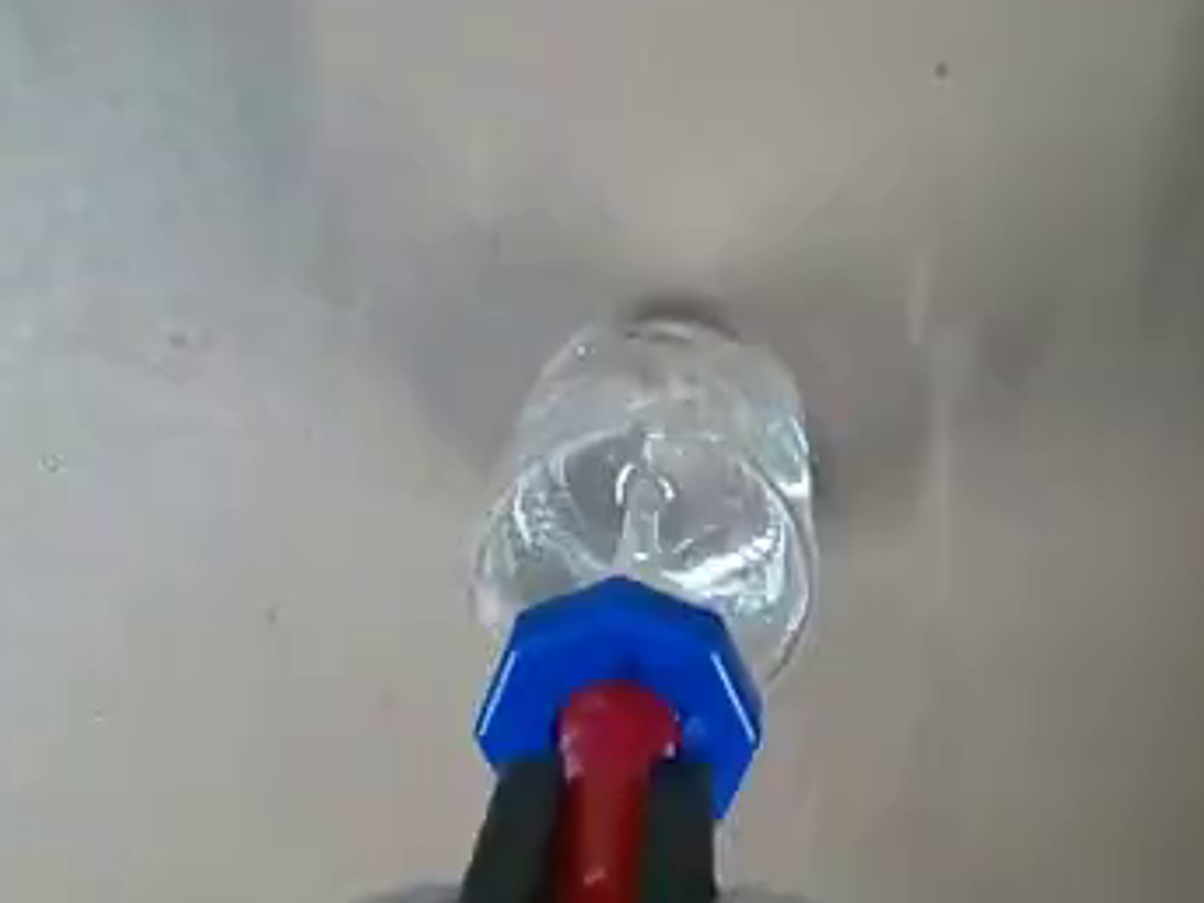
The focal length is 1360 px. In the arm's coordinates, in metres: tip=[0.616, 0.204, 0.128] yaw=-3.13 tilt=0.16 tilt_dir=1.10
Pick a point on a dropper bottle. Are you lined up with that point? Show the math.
Dropper bottle: pixel (638, 523)
Spot straight below the gripper: (691, 468)
Error right in the picture: about -0.002 m
Error up in the picture: about 0.017 m (as if seen from straight overhead; perspective puts the point's pixel below the landing spot)
Picture right, in the arm's axes = (cos(yaw), sin(yaw)) = (cos(-3.13), sin(-3.13)) = (-1.000, -0.012)
Picture up, in the arm's axes = (-sin(yaw), cos(yaw)) = (0.012, -1.000)
Move = error right * picture right + error up * picture up = -0.002 * (-1.000, -0.012) + 0.017 * (0.012, -1.000) = (0.002, -0.017) m
Goal = tip + move = (0.616, 0.204) + (0.002, -0.017) = (0.618, 0.187) m
Length of the move = sqrt(0.002^2 + (-0.017)^2) = 0.017 m
Lined up (within 0.02 m)? 0.017 < 0.02, so yes
